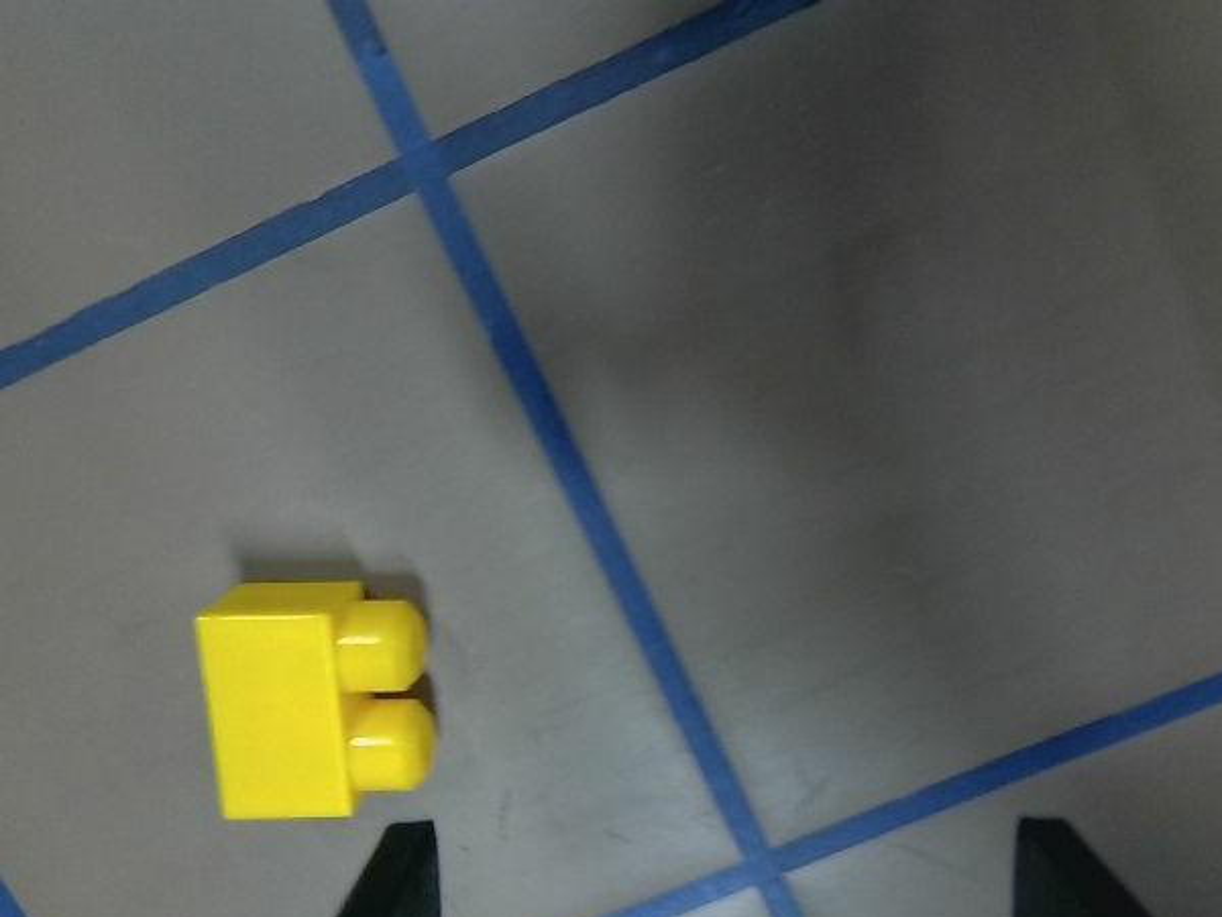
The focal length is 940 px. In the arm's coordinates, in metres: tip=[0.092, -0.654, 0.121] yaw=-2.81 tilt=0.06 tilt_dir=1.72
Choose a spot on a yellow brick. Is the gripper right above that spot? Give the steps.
Yellow brick: at (306, 704)
Going straight down, the gripper lands at: (705, 608)
Error right in the picture ≈ -0.112 m
Error up in the picture ≈ -0.016 m
Picture right, in the arm's axes = (cos(yaw), sin(yaw)) = (cos(-2.81), sin(-2.81)) = (-0.946, -0.326)
Picture up, in the arm's axes = (-sin(yaw), cos(yaw)) = (0.326, -0.946)
Move = error right · picture right + error up · picture up = -0.112 · (-0.946, -0.326) + (-0.016) · (0.326, -0.946) = (0.101, 0.052) m
New position = tip + move = (0.092, -0.654) + (0.101, 0.052) = (0.193, -0.602) m
Distance to move = √(0.101² + 0.052²) = 0.114 m
Lined up (within 0.02 m)? 0.114 ≥ 0.02, so no
